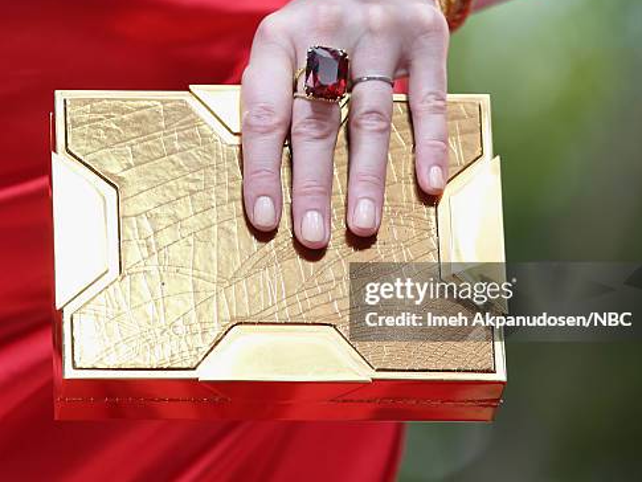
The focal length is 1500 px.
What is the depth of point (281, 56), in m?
0.60
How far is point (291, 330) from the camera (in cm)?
57.3
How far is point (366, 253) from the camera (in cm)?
58.5
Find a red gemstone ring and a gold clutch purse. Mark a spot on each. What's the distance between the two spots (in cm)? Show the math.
Red gemstone ring: at (324, 74), depth ≈ 57.9 cm
Gold clutch purse: at (246, 285), depth ≈ 57.6 cm
Difference in the image plane ≈ 8.7 cm
Depth difference = 57.9 - 57.6 = 0.3 cm
Straight-line distance = √(difference in the image plane² + depth difference²) = √(8.7² + 0.3²) = 8.7 cm
